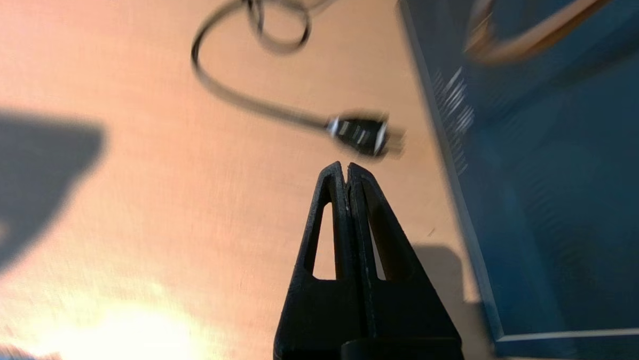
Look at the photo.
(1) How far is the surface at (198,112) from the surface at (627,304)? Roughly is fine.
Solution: It's about 27cm.
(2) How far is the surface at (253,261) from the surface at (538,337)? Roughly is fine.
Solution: It's about 16cm.
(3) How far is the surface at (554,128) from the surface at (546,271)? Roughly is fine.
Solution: It's about 7cm.
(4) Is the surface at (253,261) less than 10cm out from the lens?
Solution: No
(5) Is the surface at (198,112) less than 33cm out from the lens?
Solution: Yes
